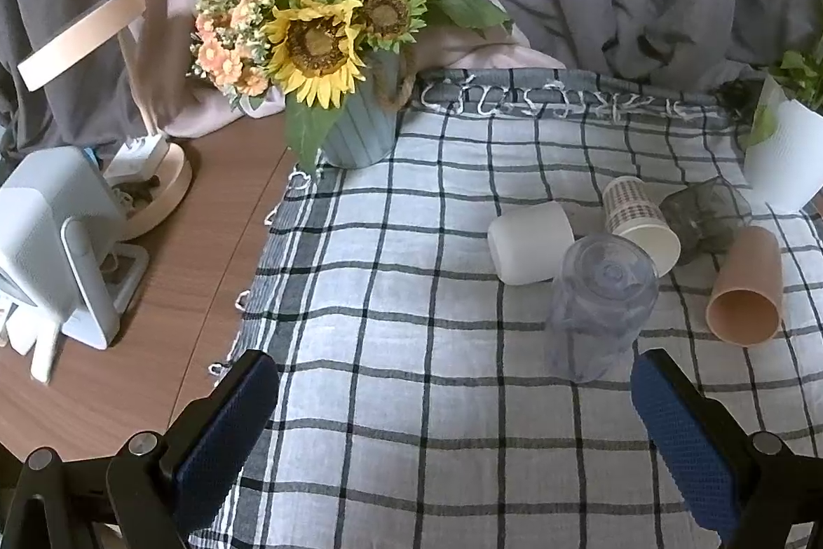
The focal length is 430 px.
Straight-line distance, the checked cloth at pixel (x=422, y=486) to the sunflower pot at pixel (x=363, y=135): 14.5 in.
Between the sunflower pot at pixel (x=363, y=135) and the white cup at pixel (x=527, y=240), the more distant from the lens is the sunflower pot.
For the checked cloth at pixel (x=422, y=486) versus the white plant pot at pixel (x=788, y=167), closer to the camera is the checked cloth.
